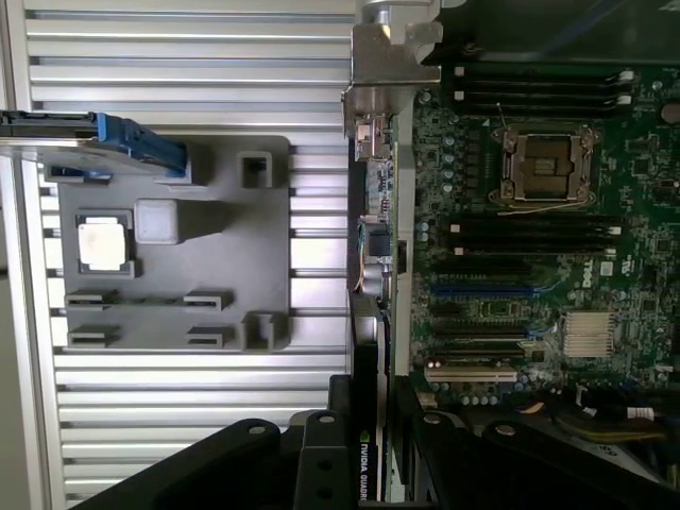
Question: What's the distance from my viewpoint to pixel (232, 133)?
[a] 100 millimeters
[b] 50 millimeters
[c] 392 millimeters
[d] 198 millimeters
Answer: c

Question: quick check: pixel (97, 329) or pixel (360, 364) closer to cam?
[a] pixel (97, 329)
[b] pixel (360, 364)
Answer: b

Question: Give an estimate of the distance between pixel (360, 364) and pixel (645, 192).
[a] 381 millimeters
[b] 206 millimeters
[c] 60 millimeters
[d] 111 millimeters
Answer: a

